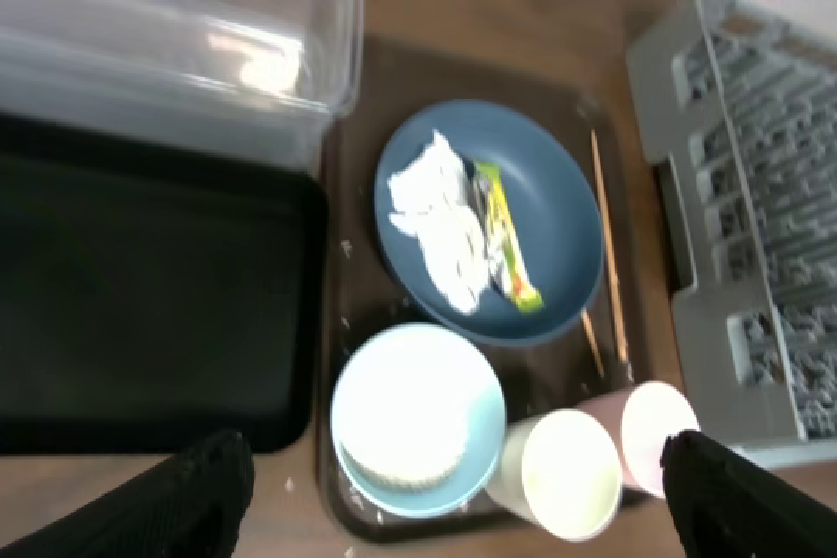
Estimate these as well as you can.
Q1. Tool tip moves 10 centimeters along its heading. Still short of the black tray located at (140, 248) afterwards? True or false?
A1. true

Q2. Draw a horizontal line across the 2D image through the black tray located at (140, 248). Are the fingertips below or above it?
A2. In the 2D image, the fingertips are below the black tray located at (140, 248).

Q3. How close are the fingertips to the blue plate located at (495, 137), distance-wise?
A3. Close to 37.9 centimeters.

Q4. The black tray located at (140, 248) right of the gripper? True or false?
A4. false

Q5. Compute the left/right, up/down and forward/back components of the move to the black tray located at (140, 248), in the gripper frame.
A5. The gripper should go 20.7 centimeters to the left, 5.3 centimeters down and 23.0 centimeters forward.

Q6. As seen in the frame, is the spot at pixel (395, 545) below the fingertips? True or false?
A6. True.

